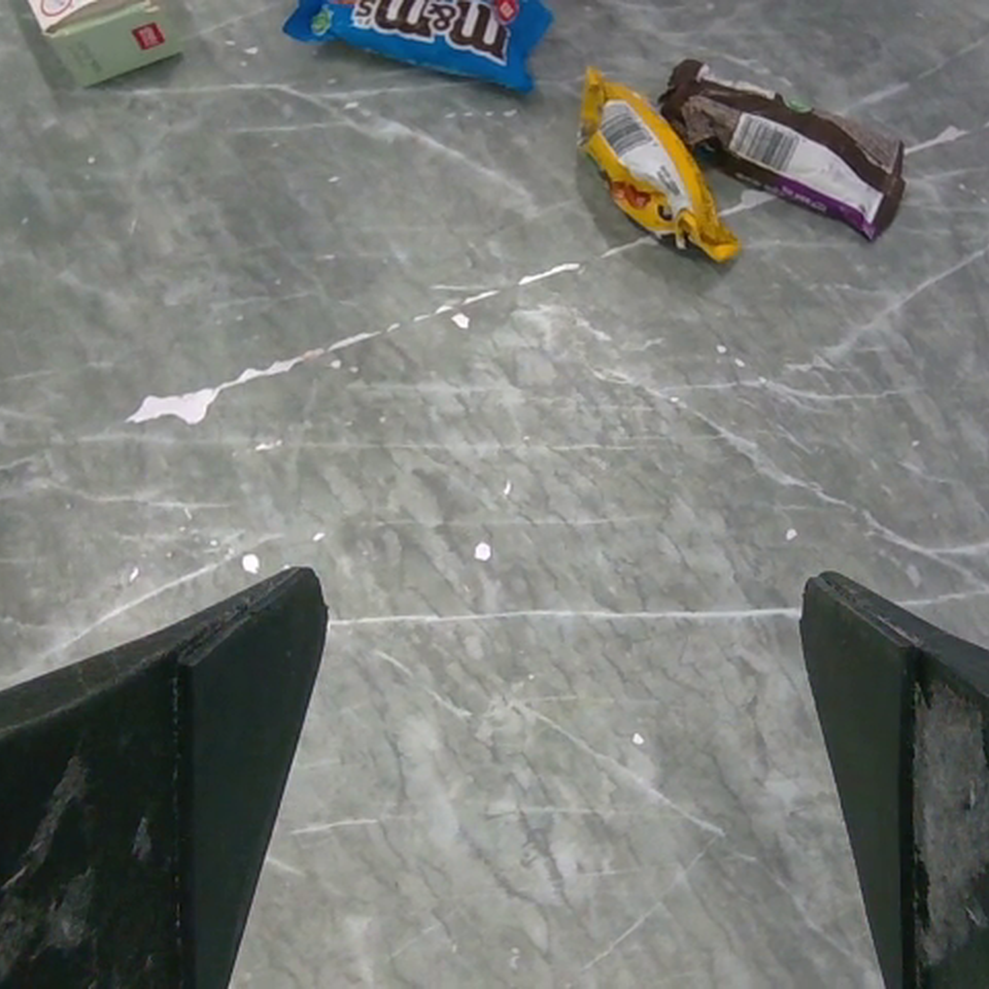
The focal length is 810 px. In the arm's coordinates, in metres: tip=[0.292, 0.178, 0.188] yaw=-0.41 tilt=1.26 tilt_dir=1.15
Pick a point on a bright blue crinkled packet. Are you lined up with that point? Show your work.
Bright blue crinkled packet: pixel (450, 36)
Going straight down, the gripper lands at: (562, 700)
Error right in the image ~ -0.064 m
Error up in the image ~ 0.323 m
Image right, in the arm's axes = (cos(yaw), sin(yaw)) = (cos(-0.41), sin(-0.41)) = (0.917, -0.399)
Image up, in the arm's axes = (-sin(yaw), cos(yaw)) = (0.399, 0.917)
Move = error right * image right + error up * image up = -0.064 * (0.917, -0.399) + 0.323 * (0.399, 0.917) = (0.070, 0.322) m
Goal = tip + move = (0.292, 0.178) + (0.070, 0.322) = (0.362, 0.500) m
Length of the move = sqrt(0.070**2 + 0.322**2) = 0.330 m
Lined up (within 0.02 m)? 0.330 >= 0.02, so no
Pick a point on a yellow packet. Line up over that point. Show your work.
Yellow packet: pixel (648, 165)
Going straight down, the gripper lands at: (562, 700)
Error right in the image ~ 0.033 m
Error up in the image ~ 0.232 m
Image right, in the arm's axes = (cos(yaw), sin(yaw)) = (cos(-0.41), sin(-0.41)) = (0.917, -0.399)
Image up, in the arm's axes = (-sin(yaw), cos(yaw)) = (0.399, 0.917)
Move = error right * image right + error up * image up = 0.033 * (0.917, -0.399) + 0.232 * (0.399, 0.917) = (0.123, 0.200) m
Goal = tip + move = (0.292, 0.178) + (0.123, 0.200) = (0.415, 0.378) m
Length of the move = sqrt(0.123**2 + 0.200**2) = 0.235 m
Lined up to begin with (within 0.02 m)? 0.235 >= 0.02, so no
